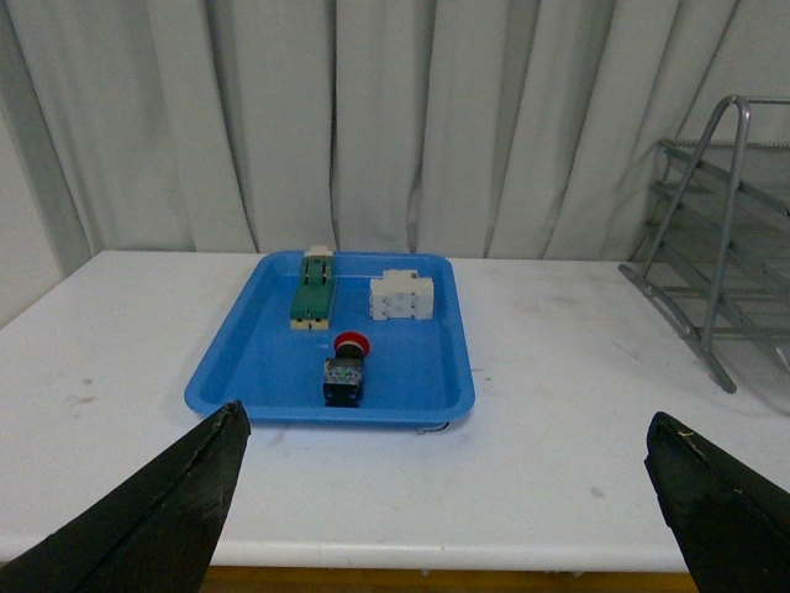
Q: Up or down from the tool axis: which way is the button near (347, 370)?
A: Down.
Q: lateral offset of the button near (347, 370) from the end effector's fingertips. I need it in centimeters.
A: Left 5.4 cm.
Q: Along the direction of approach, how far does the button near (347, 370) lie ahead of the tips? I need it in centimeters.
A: 30.1 cm.
